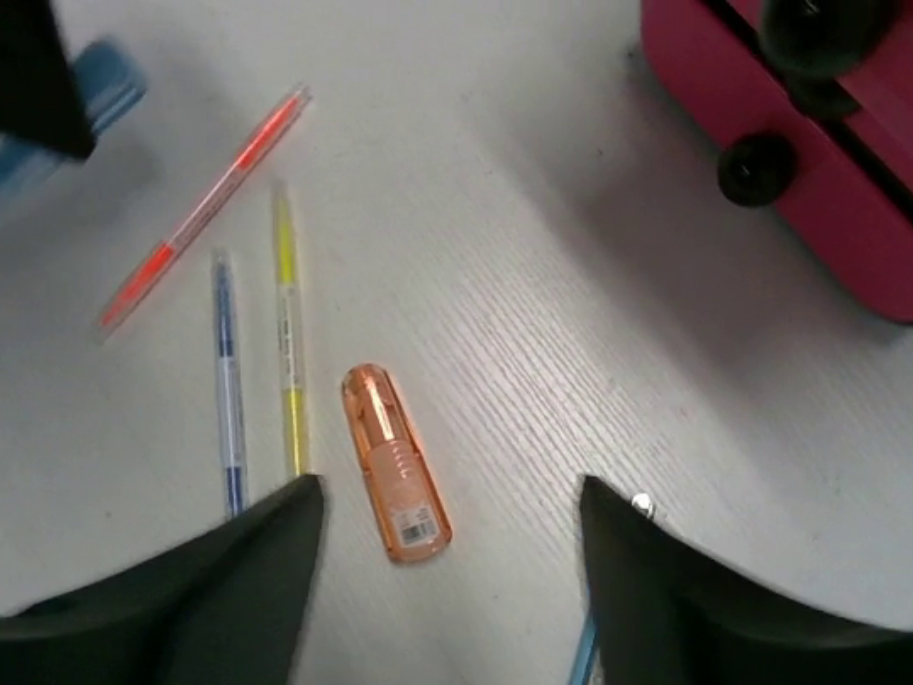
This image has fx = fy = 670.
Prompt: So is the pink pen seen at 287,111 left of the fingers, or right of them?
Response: left

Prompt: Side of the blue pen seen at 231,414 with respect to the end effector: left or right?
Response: left

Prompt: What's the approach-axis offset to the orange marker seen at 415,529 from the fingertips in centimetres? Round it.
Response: 5 cm

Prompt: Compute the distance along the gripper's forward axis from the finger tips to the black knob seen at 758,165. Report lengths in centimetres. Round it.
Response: 17 cm

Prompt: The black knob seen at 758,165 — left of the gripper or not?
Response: no

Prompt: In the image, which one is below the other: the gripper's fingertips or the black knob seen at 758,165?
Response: the gripper's fingertips

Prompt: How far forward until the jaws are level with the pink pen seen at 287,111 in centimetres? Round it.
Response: 23 cm

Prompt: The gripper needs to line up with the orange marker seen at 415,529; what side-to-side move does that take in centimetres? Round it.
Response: left by 2 cm

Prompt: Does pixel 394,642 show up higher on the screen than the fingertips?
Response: no

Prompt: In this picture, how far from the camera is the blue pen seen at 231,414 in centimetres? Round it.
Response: 28 cm

